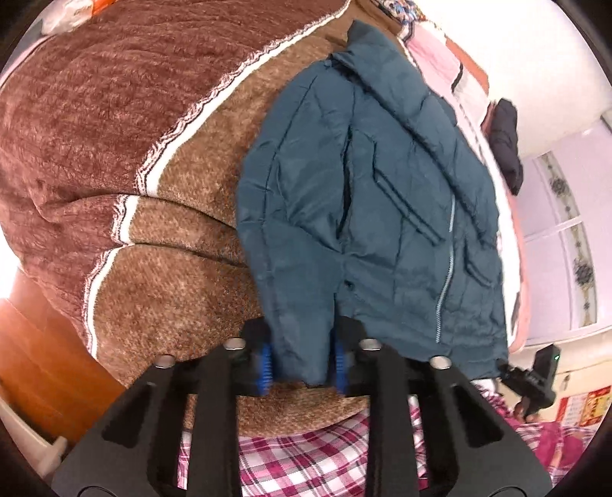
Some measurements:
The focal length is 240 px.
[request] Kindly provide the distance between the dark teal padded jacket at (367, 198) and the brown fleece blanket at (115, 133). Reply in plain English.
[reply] Roughly 205mm in a straight line.
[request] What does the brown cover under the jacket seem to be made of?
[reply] soft, fuzzy fabric
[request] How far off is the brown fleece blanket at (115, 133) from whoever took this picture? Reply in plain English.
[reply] I'd say 116mm.
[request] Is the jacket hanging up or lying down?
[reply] lying down
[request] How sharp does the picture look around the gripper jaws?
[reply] The area around the jaws looks somewhat soft and blurry.
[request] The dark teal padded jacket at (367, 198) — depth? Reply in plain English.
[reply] About 180mm from the camera.
